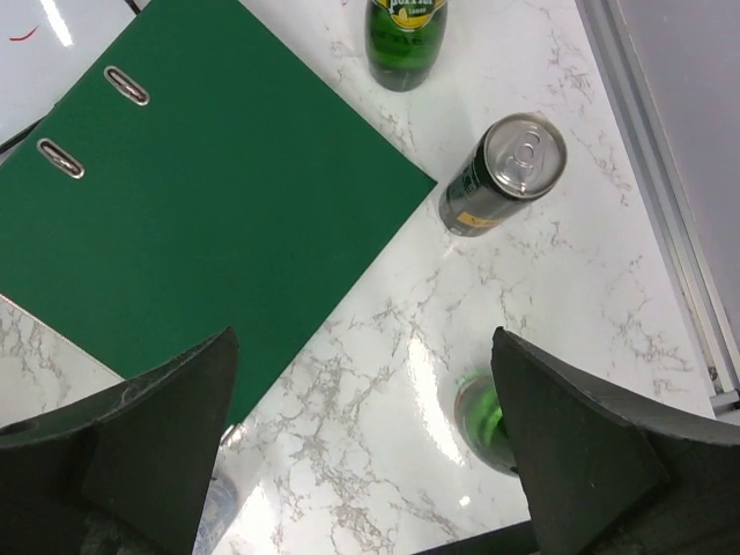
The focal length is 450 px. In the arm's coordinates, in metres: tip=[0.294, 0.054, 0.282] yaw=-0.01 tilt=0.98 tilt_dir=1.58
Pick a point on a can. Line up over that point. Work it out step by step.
Can: at (515, 167)
Going straight down, the gripper lands at: (373, 334)
Error right in the image ≈ 0.092 m
Error up in the image ≈ 0.104 m
Image right, in the arm's axes = (cos(yaw), sin(yaw)) = (cos(-0.01), sin(-0.01)) = (1.000, -0.010)
Image up, in the arm's axes = (-sin(yaw), cos(yaw)) = (0.010, 1.000)
Move = error right · image right + error up · image up = 0.092 · (1.000, -0.010) + 0.104 · (0.010, 1.000) = (0.093, 0.103) m
New position = tip + move = (0.294, 0.054) + (0.093, 0.103) = (0.387, 0.157) m
Distance to move = √(0.093² + 0.103²) = 0.139 m
Lined up already (within 0.02 m)? 0.139 ≥ 0.02, so no
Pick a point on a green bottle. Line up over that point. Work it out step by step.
Green bottle: at (405, 34)
Going straight down, the gripper lands at: (373, 334)
Error right in the image ≈ 0.029 m
Error up in the image ≈ 0.231 m
Image right, in the arm's axes = (cos(yaw), sin(yaw)) = (cos(-0.01), sin(-0.01)) = (1.000, -0.010)
Image up, in the arm's axes = (-sin(yaw), cos(yaw)) = (0.010, 1.000)
Move = error right · image right + error up · image up = 0.029 · (1.000, -0.010) + 0.231 · (0.010, 1.000) = (0.031, 0.231) m
New position = tip + move = (0.294, 0.054) + (0.031, 0.231) = (0.325, 0.285) m
Distance to move = √(0.031² + 0.231²) = 0.233 m
Lined up already (within 0.02 m)? 0.233 ≥ 0.02, so no
